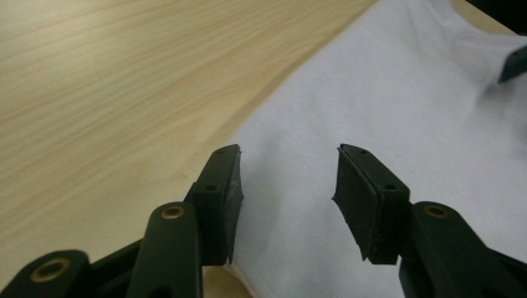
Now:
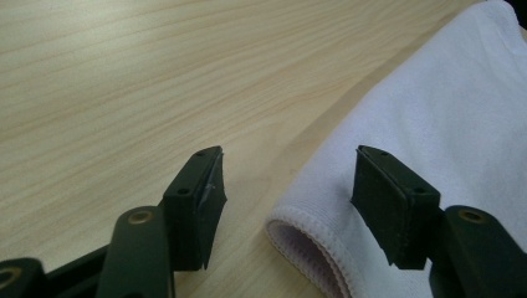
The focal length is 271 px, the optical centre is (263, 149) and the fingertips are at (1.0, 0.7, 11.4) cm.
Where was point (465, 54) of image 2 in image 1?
[391, 28]
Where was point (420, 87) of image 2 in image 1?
[338, 68]
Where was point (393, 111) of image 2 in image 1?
[307, 95]
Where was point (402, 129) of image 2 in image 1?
[316, 112]
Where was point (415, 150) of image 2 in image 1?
[332, 133]
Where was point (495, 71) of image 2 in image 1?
[421, 41]
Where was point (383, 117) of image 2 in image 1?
[297, 102]
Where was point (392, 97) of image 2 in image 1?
[306, 82]
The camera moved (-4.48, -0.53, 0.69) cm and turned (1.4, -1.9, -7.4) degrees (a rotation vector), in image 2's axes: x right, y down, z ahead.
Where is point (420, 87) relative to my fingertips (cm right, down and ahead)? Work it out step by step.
In image 1: (338, 68)
Lens distortion: small
Corrected for the turn = (338, 68) rotated by (-1.4, 1.9, 7.4) degrees = (357, 85)
Shift in x = 357 - 420 = -63 px
Pixels from centre = 357 - 263 = 94 px
Depth = (focal length · move right - pixels from centre · move ahead) / shift = (271 · (-4.48) - 94 · 0.69) / (-63) = (-1214.08 - 64.86) / (-63) = -1278.94 / (-63) = 20.3 cm
Right of the camera = (x - centre x) · depth / focal length = (420 - 263) · 20.3 / 271 = 11.8 cm
Down from the camera = (y - centre y) · depth / focal length = (87 - 149) · 20.3 / 271 = -4.6 cm
From the fingertips = (right, down, depth) - fingertips = (11.8, -4.6, 20.3) - (1.0, 0.7, 11.4) = (10.8, -5.3, 8.9) cm
If I closed now, would that point be between the fingertips? no
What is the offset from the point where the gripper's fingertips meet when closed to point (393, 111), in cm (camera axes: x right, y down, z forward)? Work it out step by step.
In image 1: (307, 95)
Lens distortion: small
Corrected for the turn = (307, 95) rotated by (-1.4, 1.9, 7.4) degrees = (322, 108)
Shift in x = 322 - 393 = -71 px
Pixels from centre = 322 - 263 = 59 px
Depth = (focal length · move right - pixels from centre · move ahead) / shift = (271 · (-4.48) - 59 · 0.69) / (-71) = (-1214.08 - 40.71) / (-71) = -1254.79 / (-71) = 17.7 cm
Right of the camera = (x - centre x) · depth / focal length = (393 - 263) · 17.7 / 271 = 8.5 cm
Down from the camera = (y - centre y) · depth / focal length = (111 - 149) · 17.7 / 271 = -2.5 cm
From the fingertips = (right, down, depth) - fingertips = (8.5, -2.5, 17.7) - (1.0, 0.7, 11.4) = (7.5, -3.2, 6.3) cm
If I closed now, would that point be between the fingertips? no
